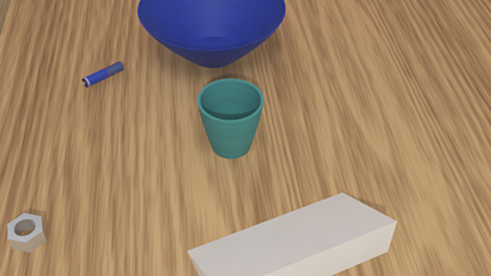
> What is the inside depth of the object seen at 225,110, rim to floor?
48 mm
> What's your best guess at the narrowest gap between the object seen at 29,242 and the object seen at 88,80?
170 mm
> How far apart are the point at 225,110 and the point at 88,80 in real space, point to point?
153 mm
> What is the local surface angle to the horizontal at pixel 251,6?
50°
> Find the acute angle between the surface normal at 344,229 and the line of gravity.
30°
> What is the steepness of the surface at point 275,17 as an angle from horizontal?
54°
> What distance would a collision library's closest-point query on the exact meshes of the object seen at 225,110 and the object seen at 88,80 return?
133 mm
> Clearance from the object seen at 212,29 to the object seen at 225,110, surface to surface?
39 mm
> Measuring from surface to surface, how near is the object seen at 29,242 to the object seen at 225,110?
151 mm
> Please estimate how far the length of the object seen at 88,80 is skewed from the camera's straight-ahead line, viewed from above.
48°
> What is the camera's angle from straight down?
45°
